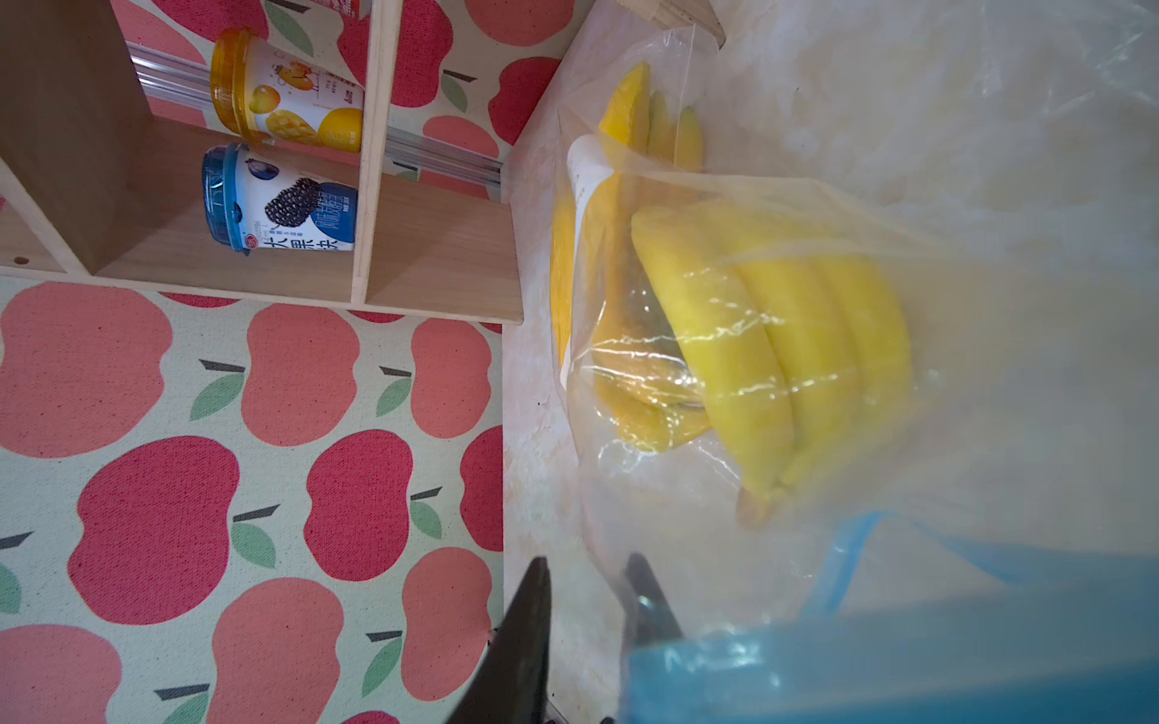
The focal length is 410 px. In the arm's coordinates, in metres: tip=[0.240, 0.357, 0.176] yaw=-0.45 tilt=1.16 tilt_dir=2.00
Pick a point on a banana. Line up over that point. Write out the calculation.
Banana: at (710, 308)
Spot straight below the gripper: (915, 513)
Gap right in the picture ≈ -0.009 m
Gap up in the picture ≈ 0.072 m
Picture right, in the arm's axes = (cos(yaw), sin(yaw)) = (cos(-0.45), sin(-0.45)) = (0.900, -0.435)
Picture up, in the arm's axes = (-sin(yaw), cos(yaw)) = (0.435, 0.900)
Move = gap right × picture right + gap up × picture up = -0.009 × (0.900, -0.435) + 0.072 × (0.435, 0.900) = (0.023, 0.069) m
Target = tip + move = (0.240, 0.357) + (0.023, 0.069) = (0.263, 0.426) m
Length of the move = √(0.023² + 0.069²) = 0.073 m
Lined up already (within 0.02 m)? 0.073 ≥ 0.02, so no
